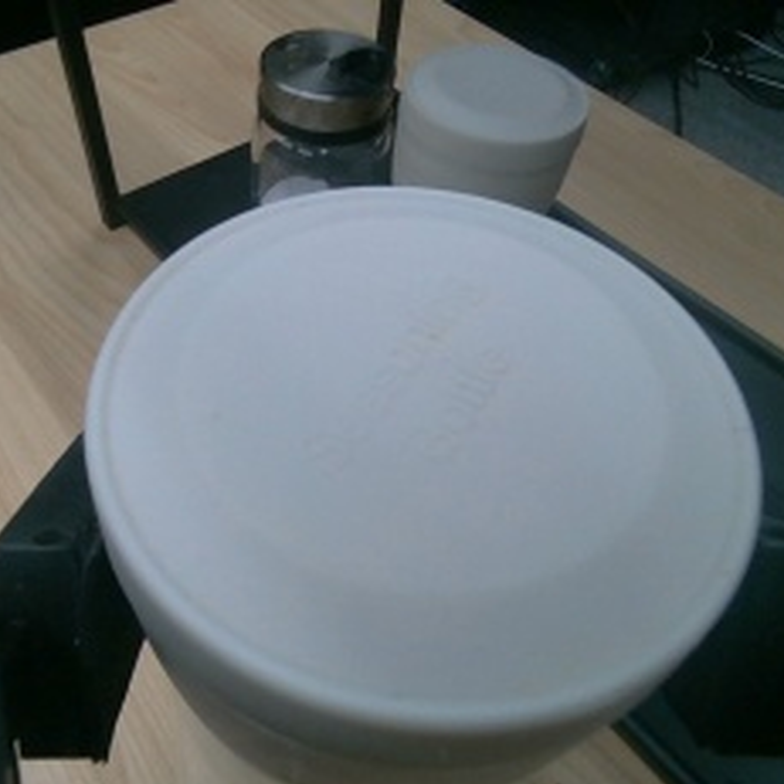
Assuming the lens faces south, is the silver metal lid near [324, 89] east or west of the white-lidded jar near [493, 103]?
Answer:
East.
Horizontally speaking, is the silver metal lid near [324, 89] between the white-lidded jar and the right edge of the image?
Answer:
No.
Is `depth(the white-lidded jar) - depth(the white lid near [425, 473])` negative or positive?
Answer:
Positive.
If a depth image from this camera shows near things brighter, would the white-lidded jar appear darker than the white lid near [425, 473]?
Answer:
Yes.
Scanning this photo from bottom to top, which do you reach first, the white-lidded jar or the white lid near [425, 473]?
Answer:
The white lid.
